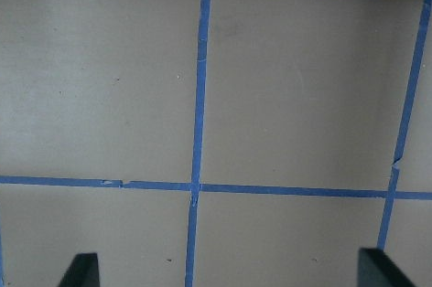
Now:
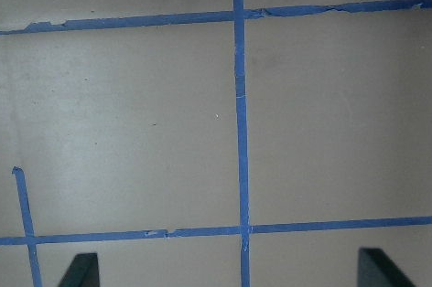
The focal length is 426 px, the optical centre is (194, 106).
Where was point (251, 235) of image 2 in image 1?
[200, 192]
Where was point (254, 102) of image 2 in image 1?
[214, 67]
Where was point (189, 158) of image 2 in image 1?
[149, 115]
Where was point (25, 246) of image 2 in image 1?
out of view
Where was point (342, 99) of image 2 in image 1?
[297, 72]
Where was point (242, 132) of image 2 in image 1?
[200, 95]
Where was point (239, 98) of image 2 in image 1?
[200, 61]
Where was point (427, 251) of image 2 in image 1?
[362, 223]
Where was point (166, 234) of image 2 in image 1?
[120, 184]
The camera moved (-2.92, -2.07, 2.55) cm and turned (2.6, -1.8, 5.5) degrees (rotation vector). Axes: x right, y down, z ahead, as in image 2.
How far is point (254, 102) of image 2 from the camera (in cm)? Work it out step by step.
In image 1: (214, 67)
Lens distortion: small
Corrected for the turn = (214, 67) rotated by (-2.6, 1.8, -5.5) degrees = (224, 84)
Disparity in x = 224 − 254 = -30 px
Pixels from centre = 224 − 194 = 30 px
Depth = (focal length × move right − pixels from centre × move ahead) ÷ disparity = (426 × (-2.92) − 30 × 2.55) ÷ (-30) = (-1243.92 − 76.5) ÷ (-30) = -1320.42 ÷ (-30) = 44.0 cm
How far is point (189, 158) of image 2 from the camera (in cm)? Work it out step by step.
In image 1: (149, 115)
Lens distortion: small
Corrected for the turn = (149, 115) rotated by (-2.6, 1.8, -5.5) degrees = (164, 138)
Disparity in x = 164 − 189 = -25 px
Pixels from centre = 164 − 194 = -30 px
Depth = (focal length × move right − pixels from centre × move ahead) ÷ disparity = (426 × (-2.92) − (-30) × 2.55) ÷ (-25) = (-1243.92 − (-76.5)) ÷ (-25) = -1167.42 ÷ (-25) = 46.7 cm
